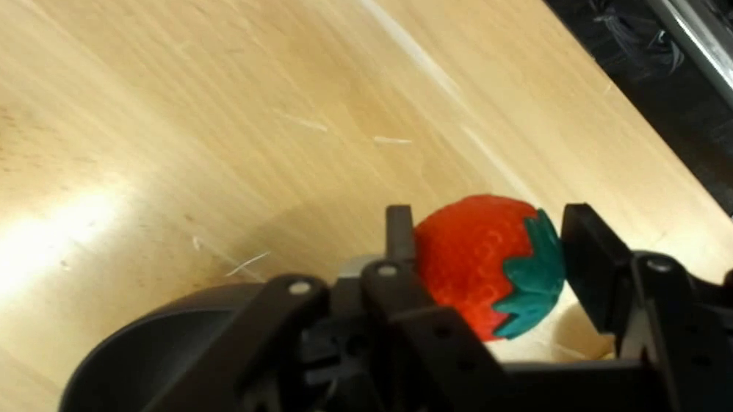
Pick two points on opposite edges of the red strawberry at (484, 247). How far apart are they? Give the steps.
Actual size: about 4.2 cm
Edge pixels: (461, 200), (526, 331)
Size in the image = sqrt((526 - 461)^2 + (331 - 200)^2) = 146 px
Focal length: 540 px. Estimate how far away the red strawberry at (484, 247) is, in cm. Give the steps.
Depth = focal length * actual size / size in the image = 540 * 4.2 / 146 = 15.5 cm
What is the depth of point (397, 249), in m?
0.140
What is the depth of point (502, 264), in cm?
14.4
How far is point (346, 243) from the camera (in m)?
0.274
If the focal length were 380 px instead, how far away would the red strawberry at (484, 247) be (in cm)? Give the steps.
Depth = focal length * actual size / size in the image = 380 * 4.2 / 146 = 10.9 cm
